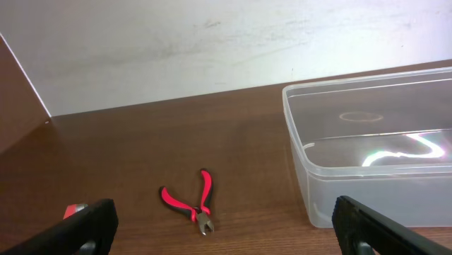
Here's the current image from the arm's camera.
**Lateral offset, tool tip to the container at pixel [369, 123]?**
8.9 inches to the right, roughly.

**remaining end effector advance to the container?**
10.2 inches more.

